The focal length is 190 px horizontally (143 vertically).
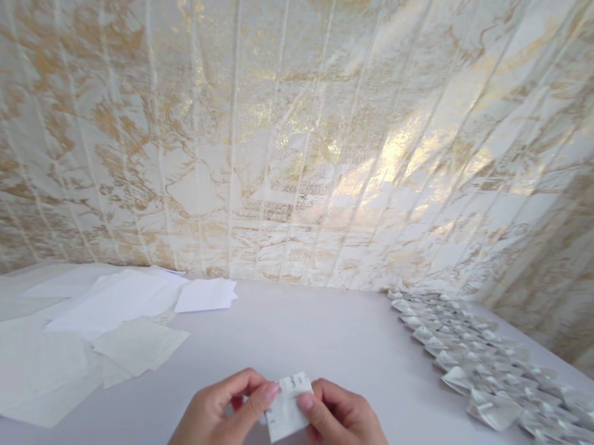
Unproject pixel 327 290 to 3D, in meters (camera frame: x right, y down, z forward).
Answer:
(0.087, 0.257, 0.542)

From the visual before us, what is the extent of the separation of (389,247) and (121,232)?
0.635 metres

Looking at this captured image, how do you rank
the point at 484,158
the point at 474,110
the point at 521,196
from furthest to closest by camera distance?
the point at 521,196
the point at 484,158
the point at 474,110

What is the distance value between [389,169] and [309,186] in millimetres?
158

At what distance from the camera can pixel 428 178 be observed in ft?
1.296

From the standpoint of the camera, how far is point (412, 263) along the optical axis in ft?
1.715

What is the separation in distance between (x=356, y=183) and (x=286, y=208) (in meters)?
0.154

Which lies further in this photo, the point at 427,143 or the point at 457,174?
the point at 457,174

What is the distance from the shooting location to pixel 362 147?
348 mm

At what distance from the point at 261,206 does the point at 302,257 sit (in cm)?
19.8

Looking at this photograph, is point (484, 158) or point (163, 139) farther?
point (484, 158)

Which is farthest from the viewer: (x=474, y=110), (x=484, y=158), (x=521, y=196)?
(x=521, y=196)

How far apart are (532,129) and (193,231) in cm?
73.4

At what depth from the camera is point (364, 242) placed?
471 mm

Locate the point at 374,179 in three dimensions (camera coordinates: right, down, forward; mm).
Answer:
(153, -111, 382)

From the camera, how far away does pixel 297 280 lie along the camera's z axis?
0.530 meters

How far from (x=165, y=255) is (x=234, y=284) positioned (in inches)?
7.70

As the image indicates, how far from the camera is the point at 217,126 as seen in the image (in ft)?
1.116

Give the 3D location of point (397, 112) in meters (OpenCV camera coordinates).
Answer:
(0.167, -0.242, 0.326)

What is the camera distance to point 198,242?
1.486 ft

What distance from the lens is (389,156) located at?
1.176ft

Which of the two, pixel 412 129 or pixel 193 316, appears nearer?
pixel 412 129

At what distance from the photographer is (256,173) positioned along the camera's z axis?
0.374 m
